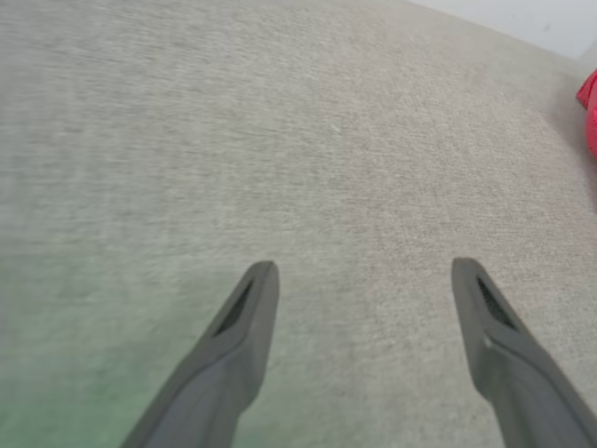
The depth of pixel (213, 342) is 0.082 m.
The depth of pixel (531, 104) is 0.302 m.
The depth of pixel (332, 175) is 0.196 m.
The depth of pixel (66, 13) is 0.217 m.
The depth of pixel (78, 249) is 0.150 m.
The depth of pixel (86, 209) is 0.158 m.
